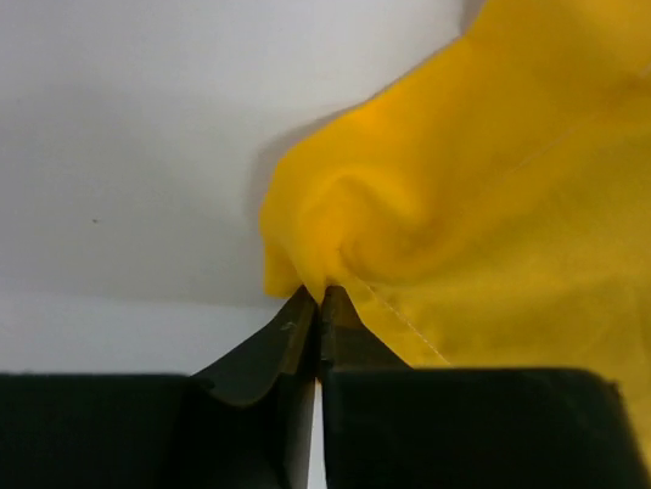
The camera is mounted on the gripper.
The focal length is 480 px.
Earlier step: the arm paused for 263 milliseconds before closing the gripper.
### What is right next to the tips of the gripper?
The folded edge of a yellow cloth is right at the gripper's tips.

### Please tell me the depth of the point at (531,187) as seen from the camera. Give it in inches. Use a full sentence.
The camera is separated from the point at (531,187) by 5.6 inches.

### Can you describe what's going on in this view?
A dark two-jawed gripper reaches in from the bottom edge, with its tips meeting at a piece of bright yellow fabric. The fabric is folded near the tips and has a visible line of stitching. Behind it is a plain, pale surface with soft shadows.

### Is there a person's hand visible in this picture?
No, there isn't.

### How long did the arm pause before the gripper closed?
263 milliseconds

### Tell me how far into the scene pixel (33,113) sits, measured from the camera. Give it in inches. Use a full sentence.
Pixel (33,113) lies at roughly 5.4 inches from the camera.

